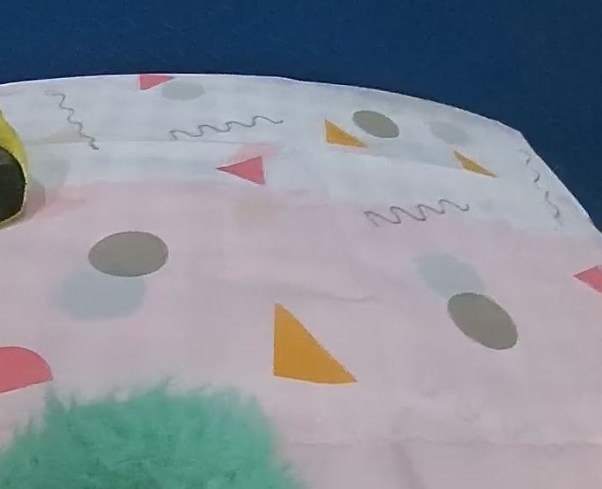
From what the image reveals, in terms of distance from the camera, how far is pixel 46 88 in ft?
1.079

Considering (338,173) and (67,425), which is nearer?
(67,425)

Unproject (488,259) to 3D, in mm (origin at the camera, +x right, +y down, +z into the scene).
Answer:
(88, 3, 243)

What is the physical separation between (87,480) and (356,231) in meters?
0.169

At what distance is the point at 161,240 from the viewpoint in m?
0.208

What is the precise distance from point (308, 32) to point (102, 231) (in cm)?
23.6

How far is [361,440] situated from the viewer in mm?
145

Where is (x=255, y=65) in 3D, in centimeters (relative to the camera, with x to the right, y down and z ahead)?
(-2.8, -13.2, 37.6)

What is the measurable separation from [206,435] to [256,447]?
10 mm

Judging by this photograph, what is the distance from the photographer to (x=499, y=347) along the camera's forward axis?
0.633ft

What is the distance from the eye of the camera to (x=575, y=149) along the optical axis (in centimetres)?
44.1

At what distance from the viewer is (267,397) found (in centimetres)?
15.1

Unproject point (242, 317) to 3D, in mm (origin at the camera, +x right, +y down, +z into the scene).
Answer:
(-20, 25, 178)

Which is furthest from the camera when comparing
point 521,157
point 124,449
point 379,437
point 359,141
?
point 521,157

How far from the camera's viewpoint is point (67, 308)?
0.553 feet

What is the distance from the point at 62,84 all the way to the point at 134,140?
4.26 inches

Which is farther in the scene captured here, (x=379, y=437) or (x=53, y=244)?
(x=53, y=244)

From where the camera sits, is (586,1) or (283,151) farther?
(586,1)

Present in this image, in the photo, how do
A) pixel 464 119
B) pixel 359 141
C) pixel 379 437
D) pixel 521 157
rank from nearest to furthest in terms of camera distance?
pixel 379 437 < pixel 359 141 < pixel 521 157 < pixel 464 119

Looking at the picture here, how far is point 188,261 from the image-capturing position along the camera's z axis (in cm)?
19.9

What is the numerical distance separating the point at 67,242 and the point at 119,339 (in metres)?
0.061

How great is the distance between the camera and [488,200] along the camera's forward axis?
0.295 meters

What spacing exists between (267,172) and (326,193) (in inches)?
1.25
